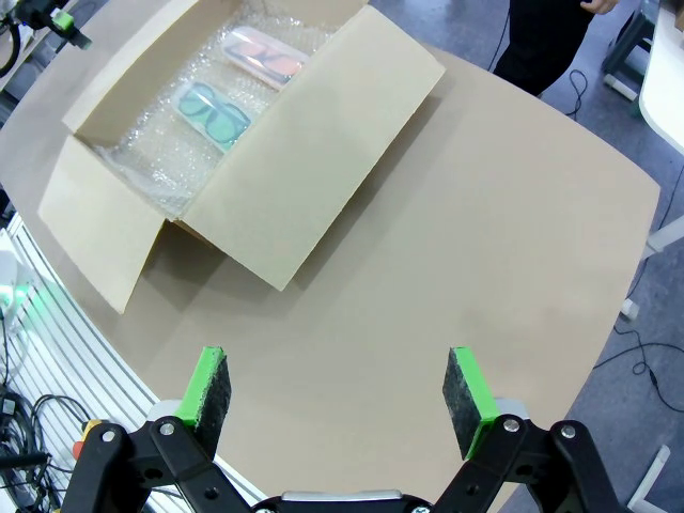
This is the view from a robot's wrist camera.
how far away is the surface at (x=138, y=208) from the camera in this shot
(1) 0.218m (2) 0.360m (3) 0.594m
(2)
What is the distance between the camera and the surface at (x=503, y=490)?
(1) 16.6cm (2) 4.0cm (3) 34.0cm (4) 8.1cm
(3)
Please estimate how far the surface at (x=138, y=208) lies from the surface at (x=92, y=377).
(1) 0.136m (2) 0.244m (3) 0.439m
(3)
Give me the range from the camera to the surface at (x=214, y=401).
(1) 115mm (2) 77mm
(1)
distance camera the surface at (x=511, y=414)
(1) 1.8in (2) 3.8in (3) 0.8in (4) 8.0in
(2)
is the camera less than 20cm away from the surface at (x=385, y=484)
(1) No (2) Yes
(1)
